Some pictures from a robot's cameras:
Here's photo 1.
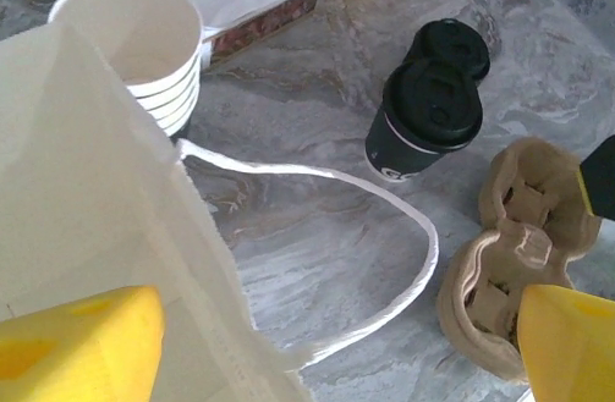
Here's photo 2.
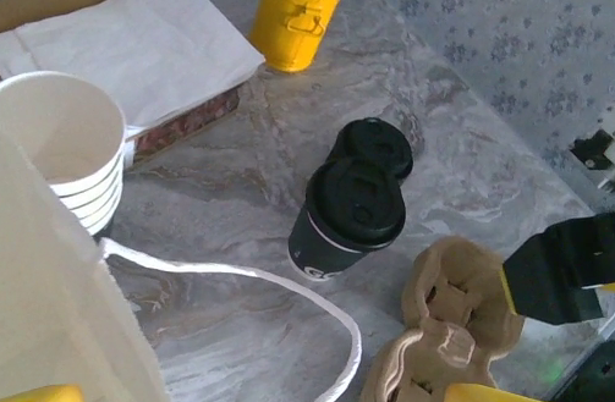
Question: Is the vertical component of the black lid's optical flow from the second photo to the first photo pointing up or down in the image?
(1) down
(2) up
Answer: 2

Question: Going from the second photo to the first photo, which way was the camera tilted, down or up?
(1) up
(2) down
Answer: 2

